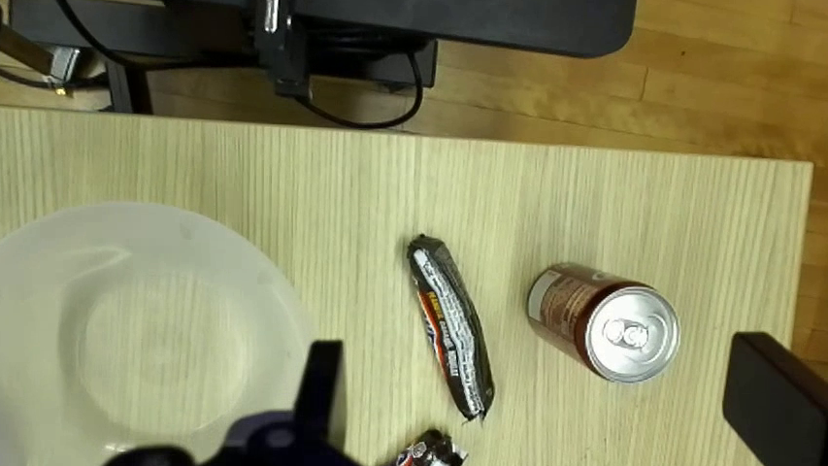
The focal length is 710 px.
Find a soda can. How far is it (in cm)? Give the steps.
Position in the image: (597, 313)
Opposite edges: (578, 358), (630, 280)
Size in the image = √((630 − 578)² + (358 − 280)²) = 94 px
Actual size ≈ 5.1 cm
Distance from the camera = focal length × actual size ÷ size in the image = 710 × 5.1 ÷ 94 = 38.5 cm
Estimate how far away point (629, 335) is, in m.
0.383
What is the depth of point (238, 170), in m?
0.441
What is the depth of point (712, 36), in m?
1.209
